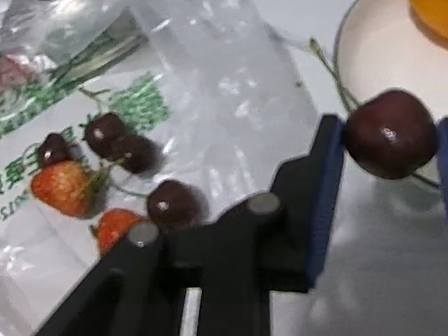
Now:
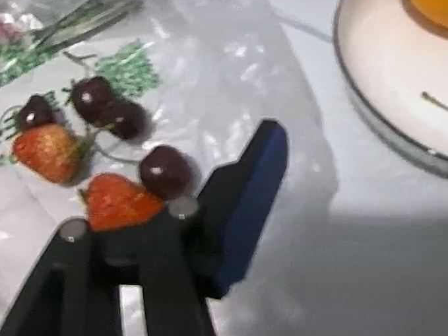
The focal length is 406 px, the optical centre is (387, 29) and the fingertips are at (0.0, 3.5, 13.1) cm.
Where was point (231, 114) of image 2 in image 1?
[231, 148]
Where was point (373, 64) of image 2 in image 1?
[381, 83]
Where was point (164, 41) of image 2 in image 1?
[171, 74]
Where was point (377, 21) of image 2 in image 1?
[382, 39]
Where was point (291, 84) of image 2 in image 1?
[283, 118]
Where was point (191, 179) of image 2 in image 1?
[198, 212]
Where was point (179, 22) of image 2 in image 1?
[183, 55]
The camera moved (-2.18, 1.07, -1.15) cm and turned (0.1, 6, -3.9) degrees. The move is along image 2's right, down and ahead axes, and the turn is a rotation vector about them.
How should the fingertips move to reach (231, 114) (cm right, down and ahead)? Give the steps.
Match in image 1: (231, 148)
Lens distortion: significant, but it mostly cancels in the depth
With the camera's turn undone = (231, 148) rotated by (-0.1, -6, 3.9) degrees = (172, 142)
Shift in x = 172 - 231 = -59 px
Pixels from centre = 172 - 387 = -215 px
Depth = (focal length * move right - pixels from centre * move ahead) / shift = (406 * (-2.18) - (-215) * (-1.15)) / (-59) = (-885.08 - 247.25) / (-59) = -1132.33 / (-59) = 19.2 cm
Right of the camera: about -7.9 cm
Down from the camera: about 4.3 cm
Offset = (right, down, depth) - fingertips = (-7.9, 4.3, 19.2) - (0.0, 3.5, 13.1) = (-7.9, 0.8, 6.1) cm
Is that point where the fingertips would close? no
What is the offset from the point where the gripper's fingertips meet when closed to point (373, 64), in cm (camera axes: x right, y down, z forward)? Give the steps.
Match in image 1: (381, 83)
Lens distortion: small
With the camera's turn undone = (381, 83) rotated by (-0.1, -6, 3.9) degrees = (335, 82)
Shift in x = 335 - 373 = -38 px
Pixels from centre = 335 - 387 = -52 px
Depth = (focal length * move right - pixels from centre * move ahead) / shift = (406 * (-2.18) - (-52) * (-1.15)) / (-38) = (-885.08 - 59.8) / (-38) = -944.88 / (-38) = 24.9 cm
Right of the camera = (x - centre x) * depth / focal length = (373 - 387) * 24.9 / 406 = -0.9 cm
Down from the camera = (y - centre y) * depth / focal length = (64 - 29) * 24.9 / 406 = 2.1 cm
Offset = (right, down, depth) - fingertips = (-0.9, 2.1, 24.9) - (0.0, 3.5, 13.1) = (-0.9, -1.4, 11.8) cm
Is that point where the fingertips would close? no
